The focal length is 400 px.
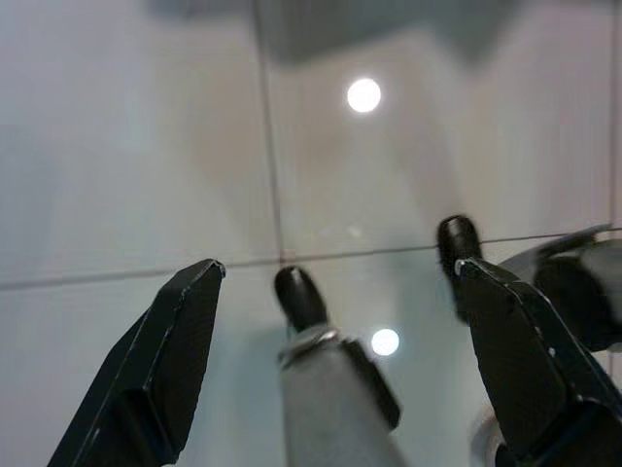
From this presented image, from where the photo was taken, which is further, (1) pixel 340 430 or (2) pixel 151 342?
(1) pixel 340 430

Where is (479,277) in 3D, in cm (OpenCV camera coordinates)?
(4.3, 1.2, 10.2)

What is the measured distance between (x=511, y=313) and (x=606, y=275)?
0.901 feet

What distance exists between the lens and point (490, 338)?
0.307 ft

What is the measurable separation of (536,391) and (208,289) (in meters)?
0.076

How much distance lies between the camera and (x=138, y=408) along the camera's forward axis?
69 mm

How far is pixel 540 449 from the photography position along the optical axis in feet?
0.243

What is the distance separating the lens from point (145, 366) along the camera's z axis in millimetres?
70

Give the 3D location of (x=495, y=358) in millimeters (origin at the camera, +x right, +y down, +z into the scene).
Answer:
(41, 29, 90)

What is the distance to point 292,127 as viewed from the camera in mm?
637

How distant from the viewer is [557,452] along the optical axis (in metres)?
0.072

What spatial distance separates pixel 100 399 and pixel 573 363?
83mm

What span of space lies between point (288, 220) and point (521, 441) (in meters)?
0.564

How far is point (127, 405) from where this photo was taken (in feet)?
0.221

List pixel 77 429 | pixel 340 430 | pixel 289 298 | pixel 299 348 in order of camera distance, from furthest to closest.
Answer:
pixel 289 298, pixel 299 348, pixel 340 430, pixel 77 429

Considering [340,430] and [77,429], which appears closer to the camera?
[77,429]

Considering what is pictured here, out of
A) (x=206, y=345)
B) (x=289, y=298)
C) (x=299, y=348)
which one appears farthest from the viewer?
(x=289, y=298)

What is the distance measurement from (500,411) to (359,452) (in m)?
0.114

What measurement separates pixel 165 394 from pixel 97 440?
0.013 metres

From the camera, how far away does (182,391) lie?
81 mm

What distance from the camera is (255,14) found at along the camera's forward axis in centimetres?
63.5

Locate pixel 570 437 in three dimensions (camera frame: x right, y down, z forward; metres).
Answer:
(0.045, 0.036, 0.069)

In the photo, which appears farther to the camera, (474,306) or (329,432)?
(329,432)
